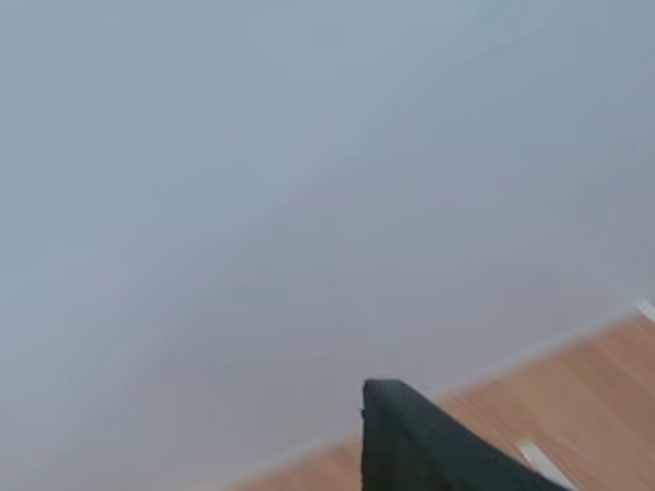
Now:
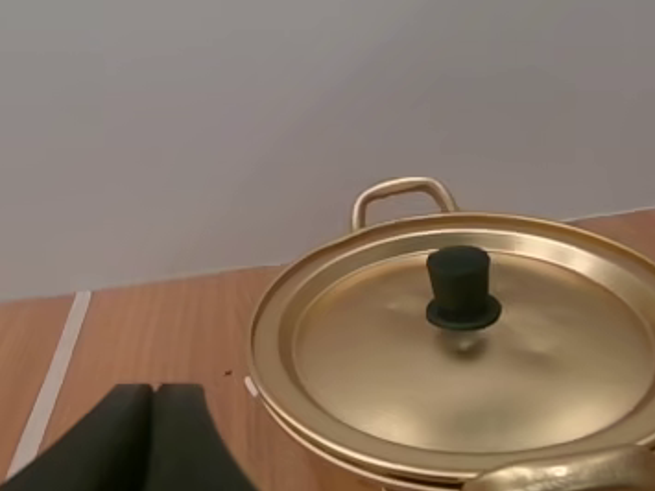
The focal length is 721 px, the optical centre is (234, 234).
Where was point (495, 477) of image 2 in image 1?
out of view
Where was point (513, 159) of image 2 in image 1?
[281, 420]
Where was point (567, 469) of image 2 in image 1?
out of view
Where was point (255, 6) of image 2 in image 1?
out of view
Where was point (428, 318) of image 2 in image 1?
out of view
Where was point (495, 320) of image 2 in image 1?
out of view
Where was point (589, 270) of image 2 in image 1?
out of view
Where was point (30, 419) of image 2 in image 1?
out of view
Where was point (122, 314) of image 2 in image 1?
out of view
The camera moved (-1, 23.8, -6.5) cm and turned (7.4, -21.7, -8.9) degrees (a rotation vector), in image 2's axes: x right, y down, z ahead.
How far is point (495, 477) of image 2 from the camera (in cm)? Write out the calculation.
In image 1: out of view, so can't triangulate
Depth ≈ 19.7 cm
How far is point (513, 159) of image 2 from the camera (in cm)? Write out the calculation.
In image 1: (281, 420)
Lens distortion: small
With the camera's turn undone = (281, 420) rotated by (-7.4, 21.7, 8.9) degrees = (542, 577)
Parallax in y = 577 - 159 = 418 px
Pixels from centre = 577 - 234 = 343 px
Depth = (focal length · move down - pixels from centre · move ahead) / parallax = (721 · 23.8 - 343 · (-6.5)) / 418 = (17159.8 - (-2229.5)) / 418 = 19389.3 / 418 = 46.4 cm
